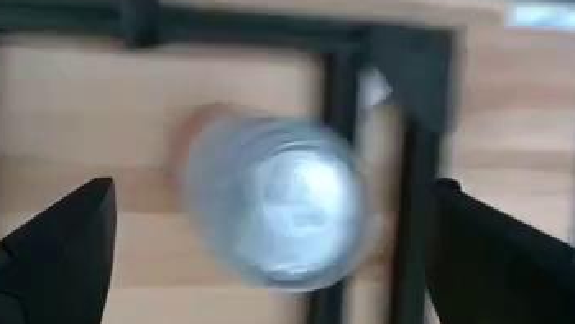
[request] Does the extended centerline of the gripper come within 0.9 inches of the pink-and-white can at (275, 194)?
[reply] no
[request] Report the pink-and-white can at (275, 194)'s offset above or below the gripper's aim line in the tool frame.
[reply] 1.4 inches down
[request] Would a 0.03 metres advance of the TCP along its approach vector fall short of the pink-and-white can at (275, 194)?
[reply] yes
